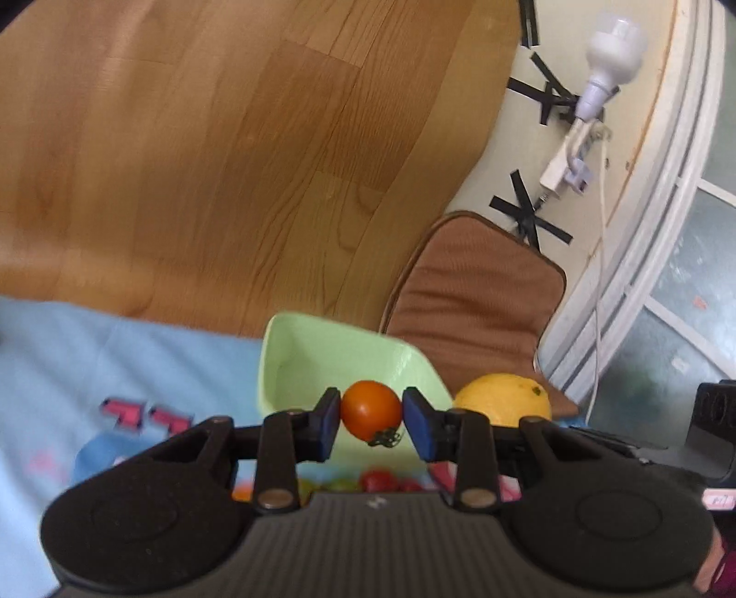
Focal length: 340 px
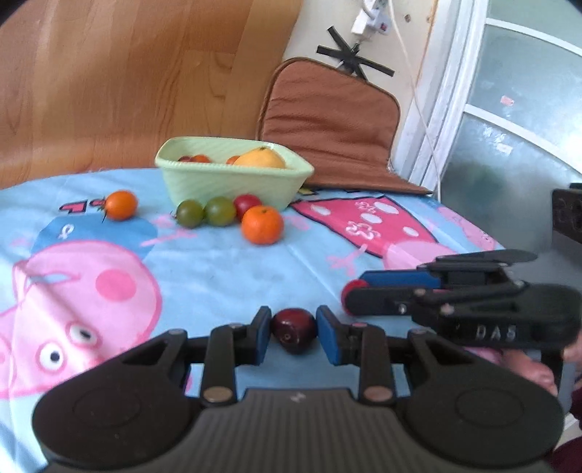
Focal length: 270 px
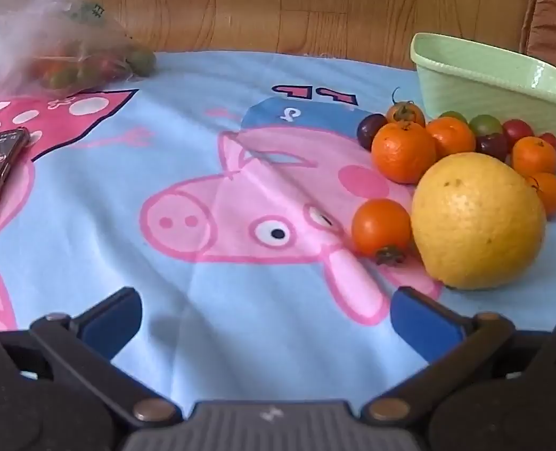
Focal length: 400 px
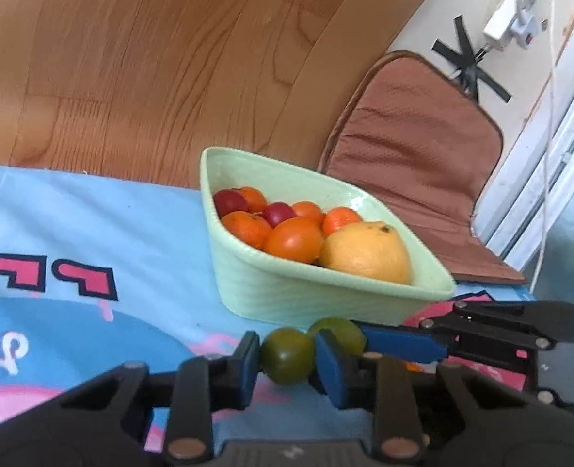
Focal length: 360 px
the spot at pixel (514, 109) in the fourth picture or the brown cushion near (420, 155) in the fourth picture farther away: the spot at pixel (514, 109) in the fourth picture
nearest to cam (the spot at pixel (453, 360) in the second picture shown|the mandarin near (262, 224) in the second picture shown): the spot at pixel (453, 360) in the second picture shown
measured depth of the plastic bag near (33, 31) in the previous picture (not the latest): 0.307 metres
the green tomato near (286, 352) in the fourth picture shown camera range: 0.155 metres
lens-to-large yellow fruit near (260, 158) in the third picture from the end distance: 0.287 metres
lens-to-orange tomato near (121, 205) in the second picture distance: 0.217 metres
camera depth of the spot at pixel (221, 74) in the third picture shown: 0.393 metres
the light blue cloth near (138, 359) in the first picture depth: 0.258 metres
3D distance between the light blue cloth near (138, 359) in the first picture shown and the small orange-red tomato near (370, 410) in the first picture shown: 0.243 metres
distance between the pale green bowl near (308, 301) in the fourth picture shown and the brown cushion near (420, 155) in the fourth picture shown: 0.373 metres
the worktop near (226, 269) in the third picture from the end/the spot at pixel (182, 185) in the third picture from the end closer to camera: the worktop near (226, 269) in the third picture from the end
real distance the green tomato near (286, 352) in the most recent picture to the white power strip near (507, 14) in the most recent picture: 0.526 metres
